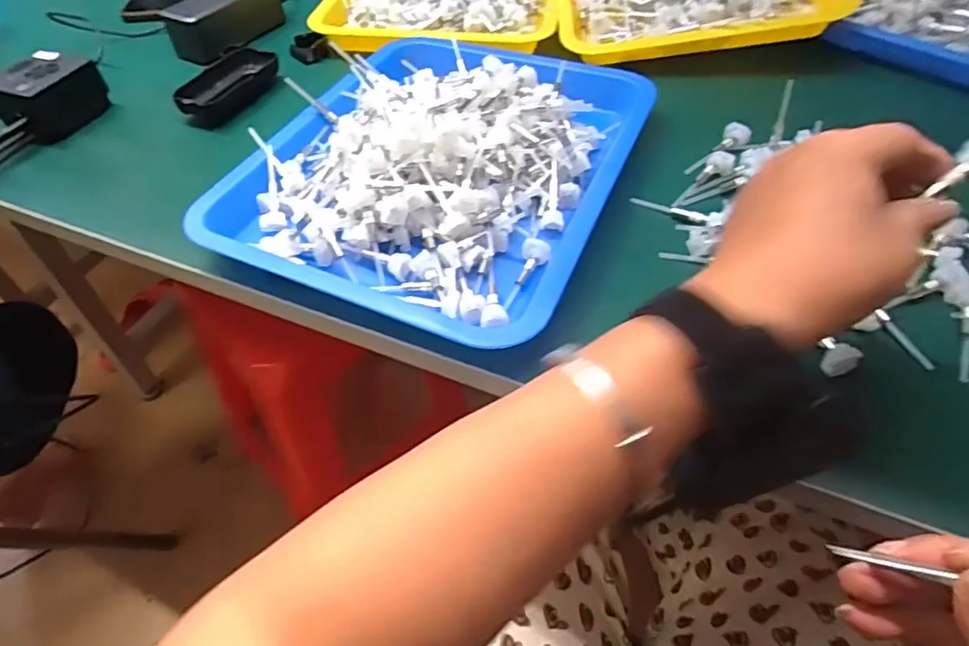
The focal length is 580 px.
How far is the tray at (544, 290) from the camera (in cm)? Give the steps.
Endpoints: (194, 200), (542, 329)
Real span ≈ 28.4 cm
Apparent span = √((542 − 194)² + (329 − 200)²) = 371 px
Distance from the camera = focal length × real span ÷ apparent span = 580 × 28.4 ÷ 371 = 44.4 cm
